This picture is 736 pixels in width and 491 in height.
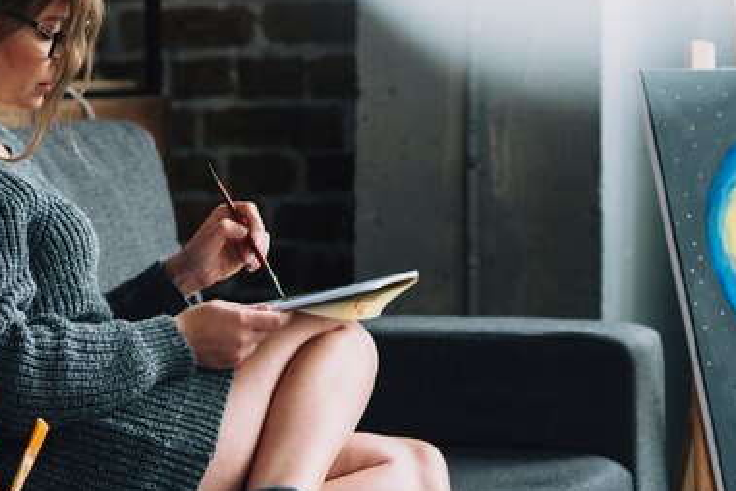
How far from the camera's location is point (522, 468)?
2.69 m

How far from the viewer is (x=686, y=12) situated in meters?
3.43

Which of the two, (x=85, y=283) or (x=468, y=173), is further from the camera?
(x=468, y=173)

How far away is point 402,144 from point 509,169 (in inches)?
8.0

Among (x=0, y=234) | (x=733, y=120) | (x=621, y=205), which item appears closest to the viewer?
(x=0, y=234)

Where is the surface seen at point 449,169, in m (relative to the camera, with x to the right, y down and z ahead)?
(0.14, -0.13, 3.37)

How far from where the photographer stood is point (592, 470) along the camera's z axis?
2687 millimetres

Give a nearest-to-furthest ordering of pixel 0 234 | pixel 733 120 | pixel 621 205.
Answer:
pixel 0 234 → pixel 733 120 → pixel 621 205

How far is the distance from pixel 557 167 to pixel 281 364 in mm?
1130

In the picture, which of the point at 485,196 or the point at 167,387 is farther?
the point at 485,196

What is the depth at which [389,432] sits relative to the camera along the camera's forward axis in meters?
2.95

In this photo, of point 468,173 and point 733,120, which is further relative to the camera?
point 468,173

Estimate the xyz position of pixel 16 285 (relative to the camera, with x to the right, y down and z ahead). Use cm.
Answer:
(-39, 4, 210)

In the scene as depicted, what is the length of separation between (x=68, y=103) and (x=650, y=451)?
113 centimetres

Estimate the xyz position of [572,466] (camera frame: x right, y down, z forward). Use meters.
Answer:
(0.29, 0.31, 2.69)

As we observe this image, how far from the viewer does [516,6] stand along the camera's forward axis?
3275 mm

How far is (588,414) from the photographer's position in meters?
2.81

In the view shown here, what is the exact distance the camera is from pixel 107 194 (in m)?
2.79

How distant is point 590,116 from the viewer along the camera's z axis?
3246 mm

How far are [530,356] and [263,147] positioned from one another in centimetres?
100

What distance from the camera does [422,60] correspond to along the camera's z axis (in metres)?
3.36

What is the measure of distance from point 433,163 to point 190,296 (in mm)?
951

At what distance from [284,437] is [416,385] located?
721 millimetres
